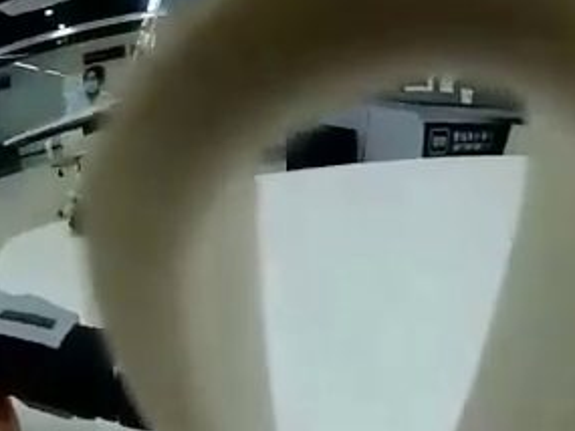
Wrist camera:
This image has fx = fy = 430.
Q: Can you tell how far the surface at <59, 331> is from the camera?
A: 12.9cm
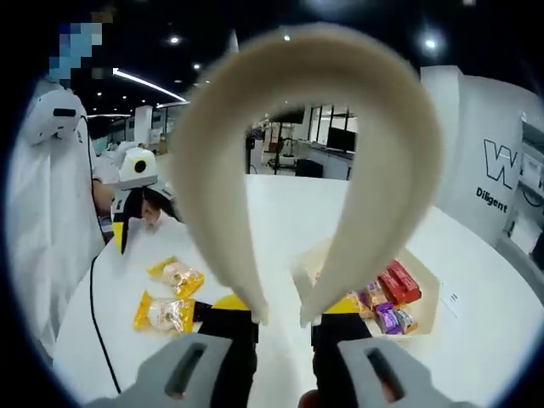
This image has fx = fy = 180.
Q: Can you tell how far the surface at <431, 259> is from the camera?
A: 28.1cm
